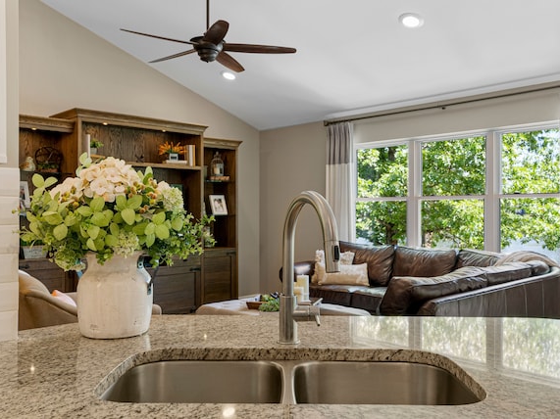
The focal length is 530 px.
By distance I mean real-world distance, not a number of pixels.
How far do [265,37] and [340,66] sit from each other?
846 mm

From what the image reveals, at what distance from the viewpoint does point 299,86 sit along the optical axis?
615 cm

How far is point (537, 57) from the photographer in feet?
15.4

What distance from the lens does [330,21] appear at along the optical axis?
186 inches

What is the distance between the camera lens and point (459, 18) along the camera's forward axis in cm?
432

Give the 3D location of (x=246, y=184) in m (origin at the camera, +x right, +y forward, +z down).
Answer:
(-0.49, 7.67, -0.36)

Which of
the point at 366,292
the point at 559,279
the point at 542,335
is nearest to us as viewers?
the point at 542,335

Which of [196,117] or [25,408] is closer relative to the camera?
[25,408]

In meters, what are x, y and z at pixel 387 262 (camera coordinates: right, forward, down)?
(1.19, 5.82, 0.59)

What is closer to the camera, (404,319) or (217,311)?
(404,319)

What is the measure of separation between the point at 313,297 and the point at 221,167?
7.91 ft

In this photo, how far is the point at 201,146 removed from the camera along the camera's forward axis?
6425mm

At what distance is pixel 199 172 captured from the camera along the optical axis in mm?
6437

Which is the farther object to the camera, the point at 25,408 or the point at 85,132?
the point at 85,132

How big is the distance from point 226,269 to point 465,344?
222 inches

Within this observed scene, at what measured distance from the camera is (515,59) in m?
4.76

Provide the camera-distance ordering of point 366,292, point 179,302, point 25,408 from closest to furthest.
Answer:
point 25,408, point 366,292, point 179,302

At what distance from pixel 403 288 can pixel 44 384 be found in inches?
91.1

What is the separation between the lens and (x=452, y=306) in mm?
3003

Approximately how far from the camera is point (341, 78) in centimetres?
576

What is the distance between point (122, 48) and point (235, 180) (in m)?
2.14

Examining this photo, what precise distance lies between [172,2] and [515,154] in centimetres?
374

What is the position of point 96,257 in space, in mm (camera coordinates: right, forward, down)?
(-457, 1308, 121)
